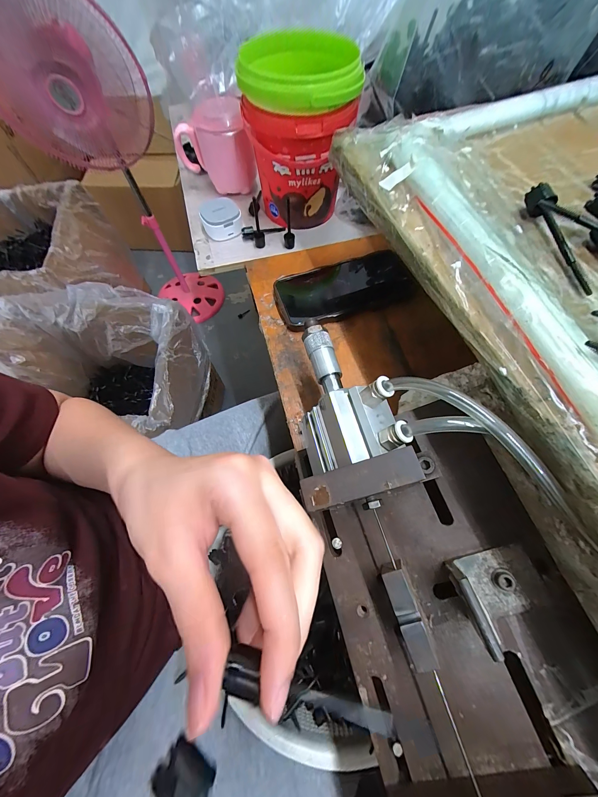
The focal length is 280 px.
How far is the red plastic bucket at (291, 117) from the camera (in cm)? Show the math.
Endpoints: (286, 29), (314, 228)
True size ≈ 25.8 cm
Size in the image = √((314 − 286)² + (228 − 29)²) = 201 px
Depth = focal length × true size / size in the image = 280 × 25.8 / 201 = 35.9 cm
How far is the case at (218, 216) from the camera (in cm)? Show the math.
Endpoints: (220, 197), (220, 241)
True size ≈ 6.4 cm
Size in the image = 241 − 197 = 44 px
Depth = focal length × true size / size in the image = 280 × 6.4 / 44 = 40.7 cm
